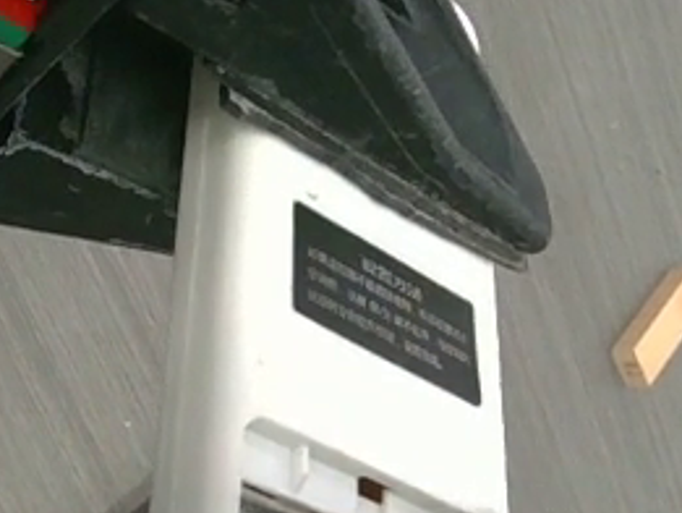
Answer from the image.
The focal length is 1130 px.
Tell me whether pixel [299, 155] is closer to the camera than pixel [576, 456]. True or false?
True

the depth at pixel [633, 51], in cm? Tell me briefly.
I'd say 64.8 cm.

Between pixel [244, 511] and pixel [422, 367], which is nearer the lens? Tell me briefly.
The nearer one is pixel [244, 511].

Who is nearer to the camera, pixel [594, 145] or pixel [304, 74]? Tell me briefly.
Pixel [304, 74] is closer.

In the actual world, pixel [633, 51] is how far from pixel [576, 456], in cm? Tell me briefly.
Estimated: 22.2 cm.

